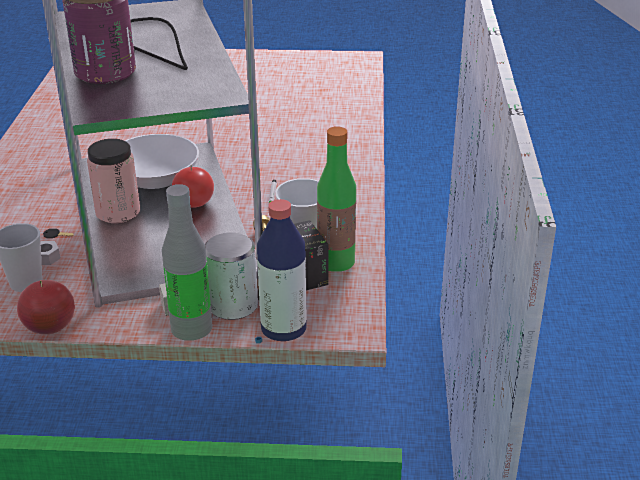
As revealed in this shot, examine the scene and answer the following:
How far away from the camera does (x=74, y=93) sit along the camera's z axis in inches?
52.54

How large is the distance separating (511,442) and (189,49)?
77.0 cm

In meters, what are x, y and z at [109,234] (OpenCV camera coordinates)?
(-0.345, -0.009, 1.549)

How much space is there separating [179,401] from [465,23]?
1.152 meters

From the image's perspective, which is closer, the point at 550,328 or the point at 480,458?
the point at 480,458

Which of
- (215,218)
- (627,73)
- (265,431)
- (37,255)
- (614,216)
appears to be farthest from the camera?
(627,73)

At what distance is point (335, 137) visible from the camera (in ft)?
4.498

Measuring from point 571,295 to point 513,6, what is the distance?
240.7cm

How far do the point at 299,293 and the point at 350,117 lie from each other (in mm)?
711

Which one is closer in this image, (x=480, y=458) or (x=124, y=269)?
(x=124, y=269)

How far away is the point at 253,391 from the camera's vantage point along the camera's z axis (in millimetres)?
2406

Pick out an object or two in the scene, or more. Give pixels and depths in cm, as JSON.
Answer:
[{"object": "jar", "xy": [113, 180], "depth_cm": 152.6}, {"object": "bowl", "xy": [161, 158], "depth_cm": 174.0}]

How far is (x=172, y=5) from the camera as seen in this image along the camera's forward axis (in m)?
1.631

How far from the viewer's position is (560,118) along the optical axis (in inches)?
145.18

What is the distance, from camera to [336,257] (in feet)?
4.822

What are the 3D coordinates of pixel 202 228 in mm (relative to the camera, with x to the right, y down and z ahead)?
(-194, -19, 1563)

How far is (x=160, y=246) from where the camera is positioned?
151.9 centimetres

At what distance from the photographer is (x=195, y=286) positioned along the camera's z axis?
129.8 cm
